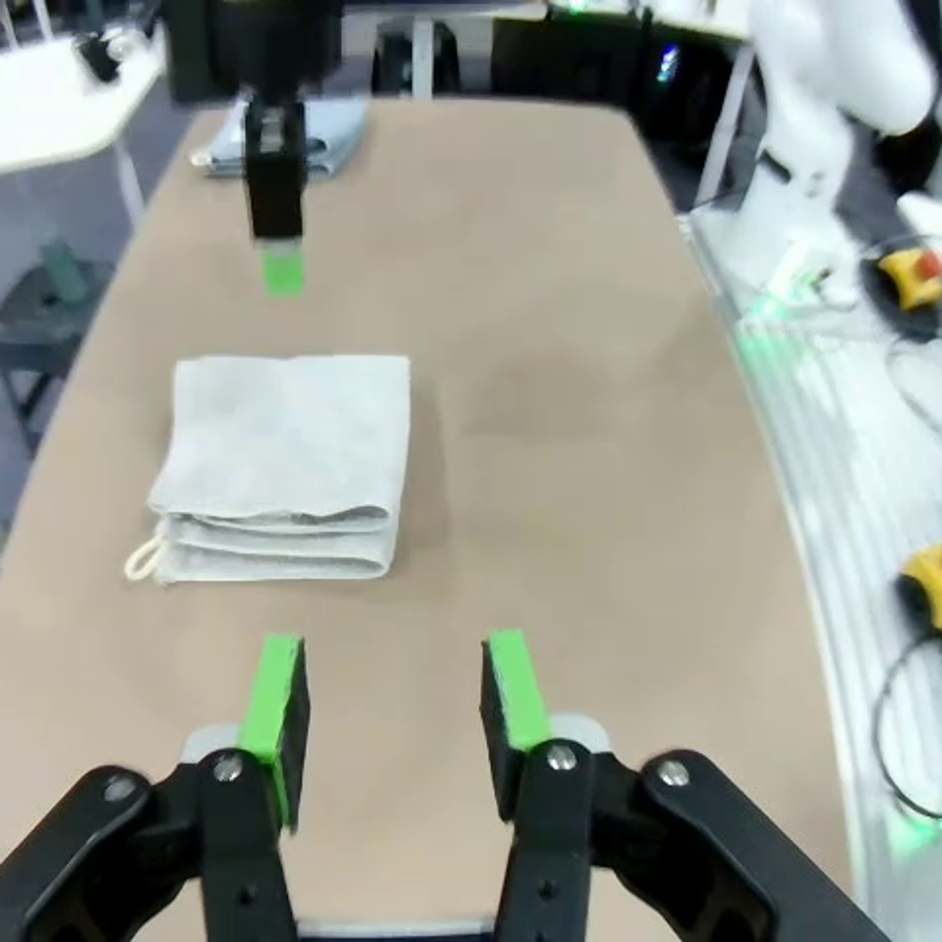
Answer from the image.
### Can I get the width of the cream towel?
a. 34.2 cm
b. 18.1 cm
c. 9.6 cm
b

